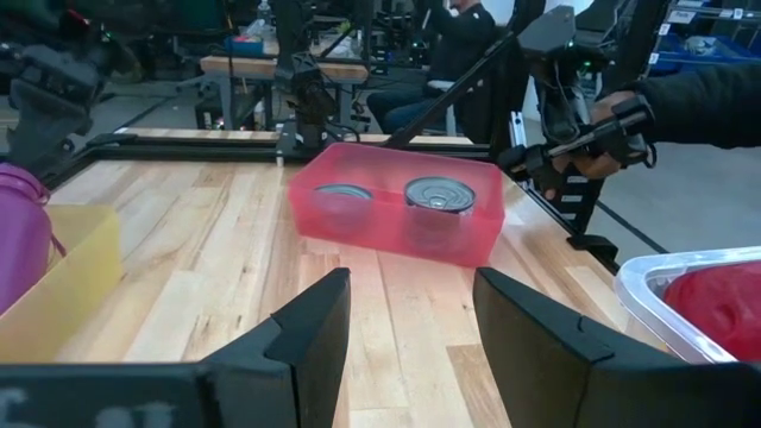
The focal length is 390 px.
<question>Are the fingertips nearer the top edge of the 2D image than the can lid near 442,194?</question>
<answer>no</answer>
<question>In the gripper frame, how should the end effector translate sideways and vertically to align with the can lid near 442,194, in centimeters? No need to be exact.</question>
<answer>right 6 cm, then down 7 cm</answer>
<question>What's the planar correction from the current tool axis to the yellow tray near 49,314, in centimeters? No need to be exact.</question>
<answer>left 26 cm, then down 11 cm</answer>
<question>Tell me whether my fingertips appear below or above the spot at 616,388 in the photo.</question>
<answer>above</answer>
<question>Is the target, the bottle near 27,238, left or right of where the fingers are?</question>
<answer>left</answer>
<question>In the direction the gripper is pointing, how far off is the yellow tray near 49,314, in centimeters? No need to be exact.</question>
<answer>15 cm</answer>
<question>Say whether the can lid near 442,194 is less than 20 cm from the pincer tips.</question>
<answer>no</answer>
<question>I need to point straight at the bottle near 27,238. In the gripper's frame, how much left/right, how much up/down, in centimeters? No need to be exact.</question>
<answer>left 29 cm, then down 6 cm</answer>
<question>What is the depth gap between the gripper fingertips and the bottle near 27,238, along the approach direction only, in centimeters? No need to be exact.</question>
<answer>17 cm</answer>
